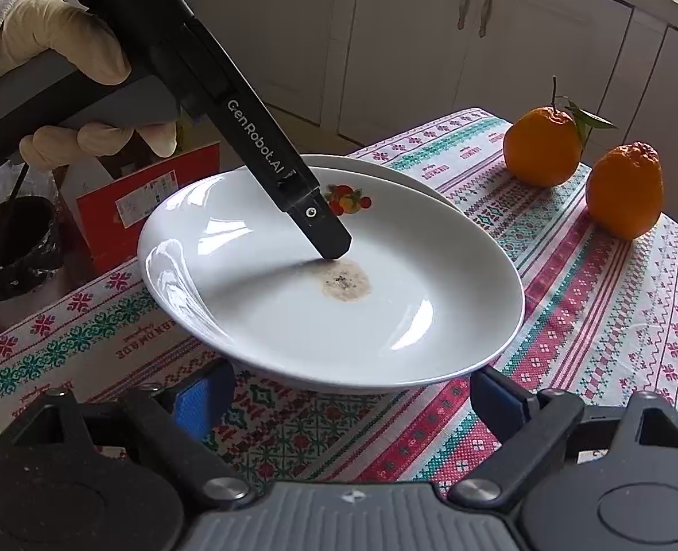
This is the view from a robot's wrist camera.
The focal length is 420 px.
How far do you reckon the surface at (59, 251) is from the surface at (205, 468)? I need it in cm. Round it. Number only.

82

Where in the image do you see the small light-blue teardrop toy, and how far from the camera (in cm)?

not in frame

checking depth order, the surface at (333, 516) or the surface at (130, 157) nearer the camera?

surface at (333, 516)

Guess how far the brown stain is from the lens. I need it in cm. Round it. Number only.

19

